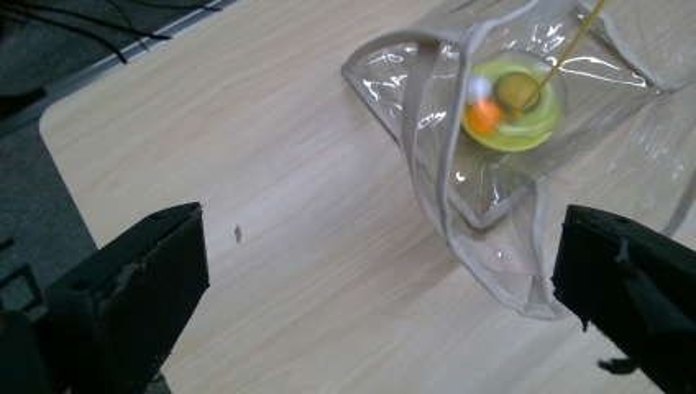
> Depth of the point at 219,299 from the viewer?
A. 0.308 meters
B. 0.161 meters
A.
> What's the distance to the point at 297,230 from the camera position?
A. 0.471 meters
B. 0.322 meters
B.
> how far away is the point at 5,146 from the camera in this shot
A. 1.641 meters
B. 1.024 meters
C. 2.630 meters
B.
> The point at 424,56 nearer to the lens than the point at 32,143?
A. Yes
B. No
A.
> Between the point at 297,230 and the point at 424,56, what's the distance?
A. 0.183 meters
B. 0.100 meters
A.
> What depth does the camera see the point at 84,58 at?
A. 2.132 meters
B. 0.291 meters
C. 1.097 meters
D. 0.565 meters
C.
